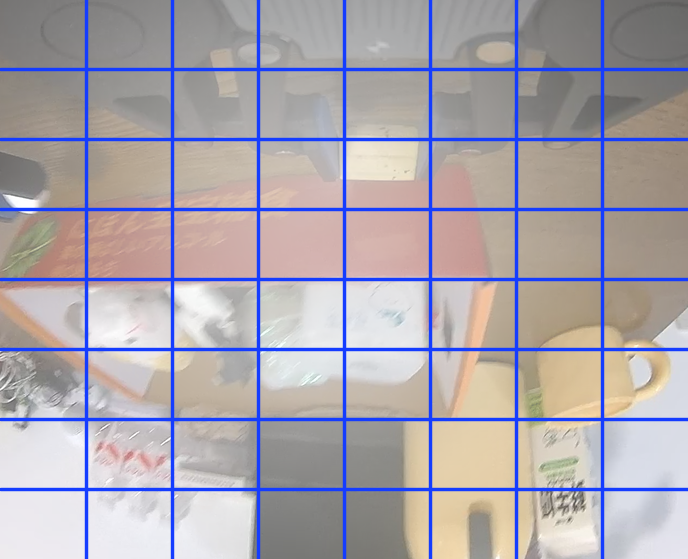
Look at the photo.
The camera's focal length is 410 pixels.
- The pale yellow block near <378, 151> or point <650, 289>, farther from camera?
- point <650, 289>
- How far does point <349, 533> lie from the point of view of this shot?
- around 441 millimeters
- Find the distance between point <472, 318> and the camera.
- around 181 millimeters
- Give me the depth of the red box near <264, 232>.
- around 182 millimeters
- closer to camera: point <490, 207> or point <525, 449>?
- point <490, 207>
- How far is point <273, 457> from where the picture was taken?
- around 488 millimeters
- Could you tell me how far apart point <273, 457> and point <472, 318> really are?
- around 405 millimeters
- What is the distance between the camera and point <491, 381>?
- around 386 millimeters
